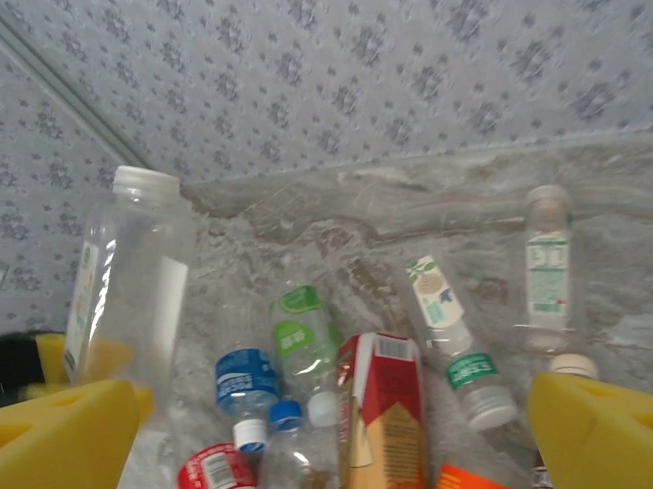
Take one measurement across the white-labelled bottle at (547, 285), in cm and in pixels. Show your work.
Actual span: about 16.2 cm
Opposite edges: (547, 185), (547, 355)
Span in pixels = 355 - 185 = 170 px
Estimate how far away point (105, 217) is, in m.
0.242
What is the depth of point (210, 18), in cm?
51.2
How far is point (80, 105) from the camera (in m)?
0.709
